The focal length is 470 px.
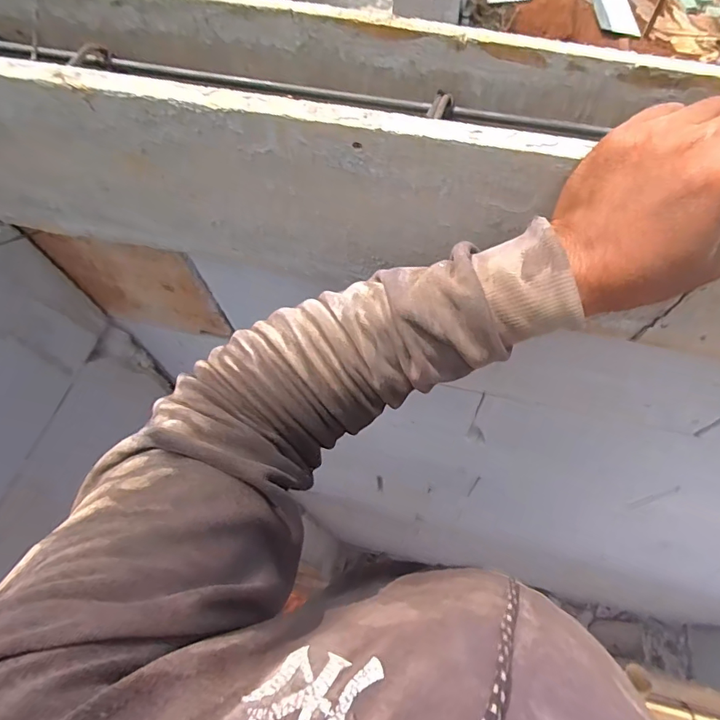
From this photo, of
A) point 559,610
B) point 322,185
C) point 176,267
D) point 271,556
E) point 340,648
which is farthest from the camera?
point 176,267

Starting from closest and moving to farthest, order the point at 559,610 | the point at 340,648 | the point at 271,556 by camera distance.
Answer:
the point at 340,648
the point at 271,556
the point at 559,610

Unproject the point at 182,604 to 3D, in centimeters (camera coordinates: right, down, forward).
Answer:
(-7.7, 10.8, 21.6)

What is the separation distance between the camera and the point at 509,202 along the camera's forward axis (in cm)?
30.2

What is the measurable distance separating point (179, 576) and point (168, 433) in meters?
0.081

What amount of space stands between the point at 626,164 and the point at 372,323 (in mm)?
165

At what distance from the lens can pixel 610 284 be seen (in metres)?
0.239

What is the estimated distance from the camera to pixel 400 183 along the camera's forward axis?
0.313 metres

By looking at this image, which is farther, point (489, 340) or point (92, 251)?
point (92, 251)

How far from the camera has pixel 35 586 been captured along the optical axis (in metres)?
0.214

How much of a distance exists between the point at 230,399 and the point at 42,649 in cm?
15.0

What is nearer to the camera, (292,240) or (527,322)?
(527,322)

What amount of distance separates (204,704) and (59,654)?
0.057 metres

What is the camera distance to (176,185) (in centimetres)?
38.4

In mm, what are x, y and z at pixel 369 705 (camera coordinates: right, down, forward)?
(5, 155, 210)

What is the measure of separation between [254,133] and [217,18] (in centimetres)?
11.6

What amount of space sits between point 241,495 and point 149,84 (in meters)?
0.268

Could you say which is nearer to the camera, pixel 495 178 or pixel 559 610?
pixel 495 178

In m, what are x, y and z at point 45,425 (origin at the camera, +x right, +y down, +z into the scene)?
(-0.384, 0.081, 0.629)

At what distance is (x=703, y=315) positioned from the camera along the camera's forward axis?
1.099ft

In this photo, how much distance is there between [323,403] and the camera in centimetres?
31.2

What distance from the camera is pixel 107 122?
0.344 metres

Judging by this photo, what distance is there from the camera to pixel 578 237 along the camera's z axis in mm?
246
